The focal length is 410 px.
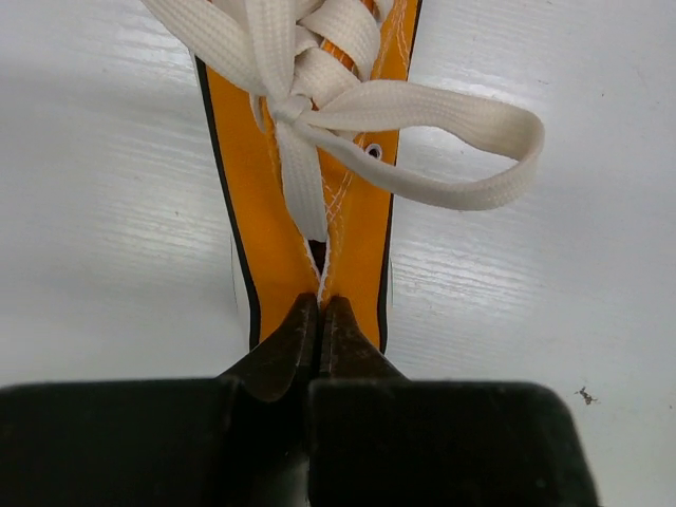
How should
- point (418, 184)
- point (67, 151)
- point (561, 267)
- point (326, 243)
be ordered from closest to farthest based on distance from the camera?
point (418, 184), point (326, 243), point (67, 151), point (561, 267)

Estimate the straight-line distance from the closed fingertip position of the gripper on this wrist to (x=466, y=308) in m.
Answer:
0.083

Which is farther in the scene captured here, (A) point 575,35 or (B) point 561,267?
(B) point 561,267

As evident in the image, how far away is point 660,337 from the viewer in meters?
0.213

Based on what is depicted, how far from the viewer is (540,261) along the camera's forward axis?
195 millimetres

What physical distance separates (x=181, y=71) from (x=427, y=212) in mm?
115

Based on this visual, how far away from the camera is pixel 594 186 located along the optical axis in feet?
0.610

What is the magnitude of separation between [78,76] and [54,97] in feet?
0.042

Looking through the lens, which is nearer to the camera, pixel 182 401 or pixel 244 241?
pixel 182 401

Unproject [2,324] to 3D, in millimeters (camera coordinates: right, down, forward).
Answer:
(-150, 29, 181)

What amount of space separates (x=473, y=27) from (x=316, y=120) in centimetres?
9.4

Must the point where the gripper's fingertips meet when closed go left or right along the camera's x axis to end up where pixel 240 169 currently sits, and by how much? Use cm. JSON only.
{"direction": "left", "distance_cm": 2.7}

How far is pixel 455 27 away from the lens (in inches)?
6.38

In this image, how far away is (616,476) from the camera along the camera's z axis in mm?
238

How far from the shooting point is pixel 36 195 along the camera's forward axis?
0.167 metres

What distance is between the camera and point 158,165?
16.7 cm

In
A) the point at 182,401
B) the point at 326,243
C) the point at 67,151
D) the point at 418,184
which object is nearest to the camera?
the point at 182,401

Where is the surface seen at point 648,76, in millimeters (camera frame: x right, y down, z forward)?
(130, -78, 173)

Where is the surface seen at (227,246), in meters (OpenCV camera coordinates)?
(-0.049, -0.006, 0.180)

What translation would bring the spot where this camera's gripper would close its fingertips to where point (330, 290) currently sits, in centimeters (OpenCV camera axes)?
(0.2, -0.6, -1.5)

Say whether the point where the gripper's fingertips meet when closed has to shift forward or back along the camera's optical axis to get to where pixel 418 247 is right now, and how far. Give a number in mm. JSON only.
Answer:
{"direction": "forward", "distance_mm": 38}

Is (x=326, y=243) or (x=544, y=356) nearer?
(x=326, y=243)

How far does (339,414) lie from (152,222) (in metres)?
0.165

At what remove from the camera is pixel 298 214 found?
12.9 centimetres

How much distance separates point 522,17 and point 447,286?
0.381ft

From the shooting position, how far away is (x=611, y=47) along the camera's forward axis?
169mm

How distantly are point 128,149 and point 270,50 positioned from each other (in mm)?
90
